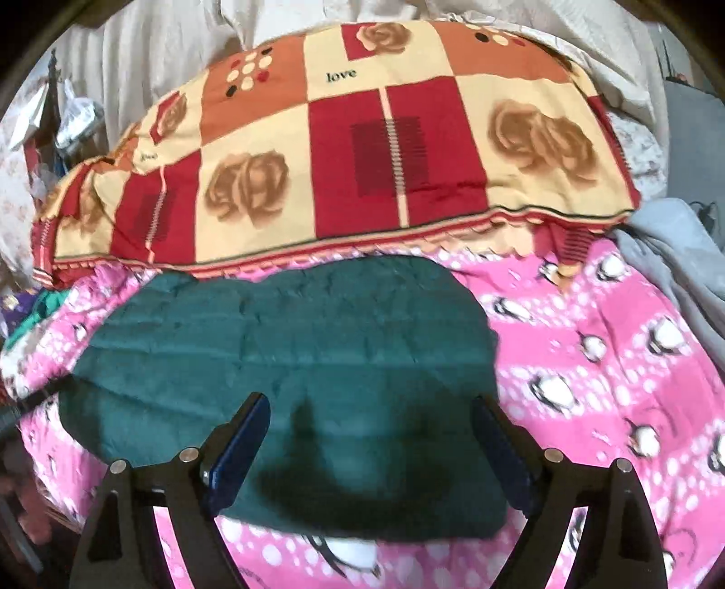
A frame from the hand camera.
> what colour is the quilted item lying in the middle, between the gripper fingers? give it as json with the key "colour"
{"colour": "dark green"}
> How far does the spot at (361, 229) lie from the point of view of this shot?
Its depth is about 418 mm.
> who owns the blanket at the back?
can't tell from the photo
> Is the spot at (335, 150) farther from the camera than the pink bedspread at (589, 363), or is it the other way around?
The spot at (335, 150).
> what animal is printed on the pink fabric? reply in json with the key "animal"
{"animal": "penguin"}
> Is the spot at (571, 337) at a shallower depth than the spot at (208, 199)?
Yes
